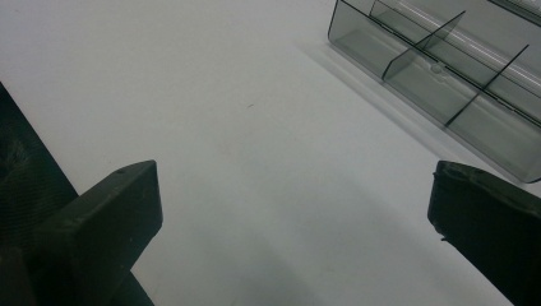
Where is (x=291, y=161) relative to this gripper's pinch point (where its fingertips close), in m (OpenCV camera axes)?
(0.005, -0.001, 0.071)

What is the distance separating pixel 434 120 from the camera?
21.3cm

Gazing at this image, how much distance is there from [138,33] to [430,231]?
10.60 inches

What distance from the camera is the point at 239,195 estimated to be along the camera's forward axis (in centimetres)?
16.7

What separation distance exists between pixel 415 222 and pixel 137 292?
15.9 cm

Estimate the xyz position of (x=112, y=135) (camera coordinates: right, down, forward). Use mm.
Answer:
(-103, -11, 182)

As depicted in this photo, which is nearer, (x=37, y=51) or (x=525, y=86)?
(x=37, y=51)

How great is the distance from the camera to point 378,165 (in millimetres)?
188

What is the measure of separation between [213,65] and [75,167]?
122 millimetres

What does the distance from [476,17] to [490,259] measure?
0.275 meters

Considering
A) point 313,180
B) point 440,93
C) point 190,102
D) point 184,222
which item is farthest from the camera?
point 440,93

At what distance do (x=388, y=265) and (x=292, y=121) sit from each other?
0.109 metres

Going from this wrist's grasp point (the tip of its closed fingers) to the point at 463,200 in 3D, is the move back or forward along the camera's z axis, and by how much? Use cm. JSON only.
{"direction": "back", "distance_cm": 3.6}

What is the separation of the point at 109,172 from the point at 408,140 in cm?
20.3

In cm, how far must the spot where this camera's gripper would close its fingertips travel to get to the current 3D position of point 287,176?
6.5

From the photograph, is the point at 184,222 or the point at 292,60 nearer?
the point at 184,222

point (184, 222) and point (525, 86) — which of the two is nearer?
point (184, 222)

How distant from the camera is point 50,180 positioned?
0.162 metres

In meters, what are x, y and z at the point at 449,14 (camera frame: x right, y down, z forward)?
(0.176, -0.135, 0.269)

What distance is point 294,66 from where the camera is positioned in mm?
232

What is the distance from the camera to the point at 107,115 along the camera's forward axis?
19.0 centimetres

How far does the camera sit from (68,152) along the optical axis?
17.2 centimetres

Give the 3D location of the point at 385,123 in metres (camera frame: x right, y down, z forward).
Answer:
(0.087, -0.022, 0.208)

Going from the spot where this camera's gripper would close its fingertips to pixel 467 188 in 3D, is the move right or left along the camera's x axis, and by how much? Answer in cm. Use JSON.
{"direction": "right", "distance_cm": 4.5}

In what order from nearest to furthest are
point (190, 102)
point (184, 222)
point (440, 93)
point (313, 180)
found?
1. point (184, 222)
2. point (313, 180)
3. point (190, 102)
4. point (440, 93)

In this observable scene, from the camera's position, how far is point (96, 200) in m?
0.063

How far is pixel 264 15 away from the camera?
269 millimetres
